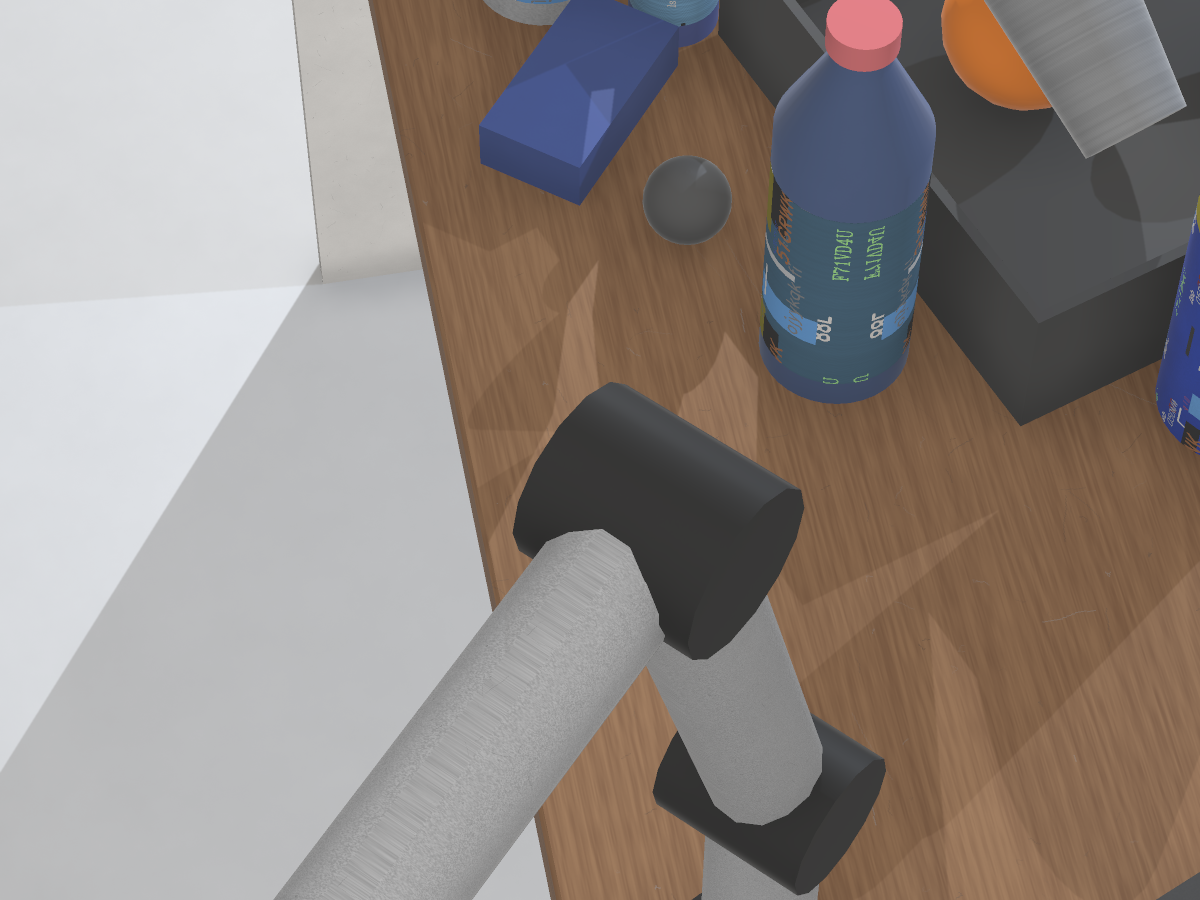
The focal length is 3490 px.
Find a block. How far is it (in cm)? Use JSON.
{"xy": [579, 96], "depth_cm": 159.2}
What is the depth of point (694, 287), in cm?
156.4
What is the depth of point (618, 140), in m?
1.603
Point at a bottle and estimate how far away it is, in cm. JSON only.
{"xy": [846, 213], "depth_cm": 141.8}
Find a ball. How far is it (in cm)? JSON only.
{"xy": [687, 200], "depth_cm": 154.6}
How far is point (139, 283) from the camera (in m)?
2.582
